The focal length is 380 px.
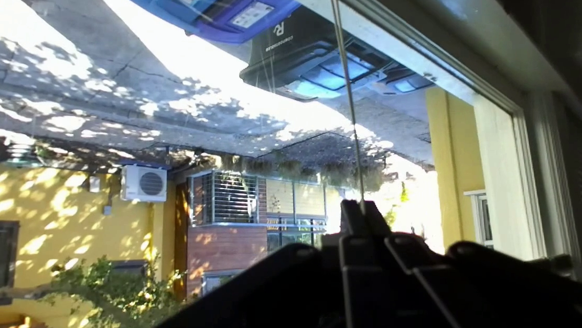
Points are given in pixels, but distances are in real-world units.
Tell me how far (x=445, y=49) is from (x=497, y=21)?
9.5 cm

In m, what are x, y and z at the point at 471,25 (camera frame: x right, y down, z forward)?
(0.295, -0.225, 0.635)

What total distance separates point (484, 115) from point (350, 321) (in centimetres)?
101.6

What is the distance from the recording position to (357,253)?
0.393ft

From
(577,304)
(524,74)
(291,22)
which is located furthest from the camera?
(291,22)

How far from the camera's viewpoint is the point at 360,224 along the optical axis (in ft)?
0.464

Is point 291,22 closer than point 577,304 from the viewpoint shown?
No

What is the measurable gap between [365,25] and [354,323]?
19.96 inches

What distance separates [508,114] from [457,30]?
39.1 centimetres

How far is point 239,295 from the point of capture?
99 mm

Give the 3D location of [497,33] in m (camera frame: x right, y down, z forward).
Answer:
(0.351, -0.221, 0.658)

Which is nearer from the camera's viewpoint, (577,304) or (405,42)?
(577,304)

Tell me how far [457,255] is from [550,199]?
3.163 ft

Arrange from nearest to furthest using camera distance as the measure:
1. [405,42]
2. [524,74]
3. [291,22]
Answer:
[405,42]
[524,74]
[291,22]

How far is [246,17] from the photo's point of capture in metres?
1.675

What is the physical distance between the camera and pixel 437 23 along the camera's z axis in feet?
2.002

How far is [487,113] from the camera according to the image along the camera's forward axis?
0.962 meters

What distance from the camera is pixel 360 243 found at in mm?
126

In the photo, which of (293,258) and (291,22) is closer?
(293,258)

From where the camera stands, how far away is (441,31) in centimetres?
62.0

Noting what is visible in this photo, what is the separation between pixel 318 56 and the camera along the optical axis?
6.606ft

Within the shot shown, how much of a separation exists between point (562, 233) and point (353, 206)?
0.955 meters

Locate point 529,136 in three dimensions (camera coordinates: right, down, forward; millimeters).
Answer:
(576, -67, 932)
